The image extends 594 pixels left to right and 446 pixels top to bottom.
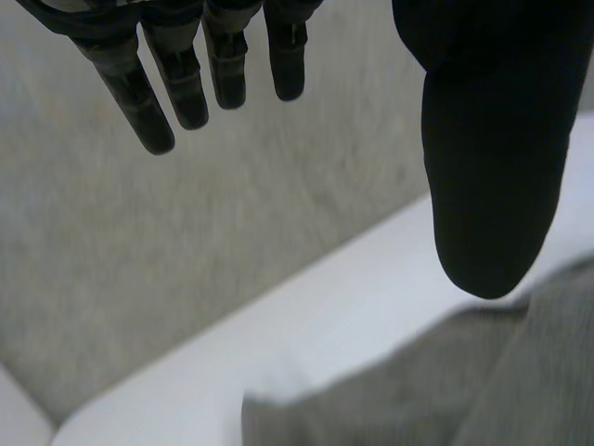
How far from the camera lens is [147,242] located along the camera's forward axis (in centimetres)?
61.8

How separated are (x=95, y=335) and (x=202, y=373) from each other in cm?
21.5

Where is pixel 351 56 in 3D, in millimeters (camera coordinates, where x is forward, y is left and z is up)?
(694, -102, 325)

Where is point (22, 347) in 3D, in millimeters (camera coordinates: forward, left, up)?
(578, 441, -195)

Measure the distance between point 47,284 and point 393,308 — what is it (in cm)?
53.7

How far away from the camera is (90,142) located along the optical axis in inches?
22.36

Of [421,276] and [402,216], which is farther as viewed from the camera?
[402,216]

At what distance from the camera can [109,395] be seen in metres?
0.58

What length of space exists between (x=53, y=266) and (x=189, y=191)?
0.24 metres

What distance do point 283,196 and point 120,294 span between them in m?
0.33

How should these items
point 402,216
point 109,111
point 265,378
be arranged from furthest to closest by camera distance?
point 402,216 > point 109,111 > point 265,378

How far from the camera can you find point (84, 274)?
0.59m

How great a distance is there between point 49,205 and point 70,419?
338mm

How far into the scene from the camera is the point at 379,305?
522 mm

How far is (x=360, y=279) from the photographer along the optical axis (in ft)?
1.94

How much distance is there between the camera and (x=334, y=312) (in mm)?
549

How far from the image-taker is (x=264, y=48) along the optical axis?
636 millimetres

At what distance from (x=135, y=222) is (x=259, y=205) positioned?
0.700 ft

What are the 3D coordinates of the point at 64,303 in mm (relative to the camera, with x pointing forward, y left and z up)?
(589, 381, -126)

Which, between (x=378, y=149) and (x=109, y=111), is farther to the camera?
(x=378, y=149)

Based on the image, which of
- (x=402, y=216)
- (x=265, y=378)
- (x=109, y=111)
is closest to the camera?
(x=265, y=378)

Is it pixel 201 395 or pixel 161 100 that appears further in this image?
pixel 161 100

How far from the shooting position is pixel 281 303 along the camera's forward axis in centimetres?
62.9
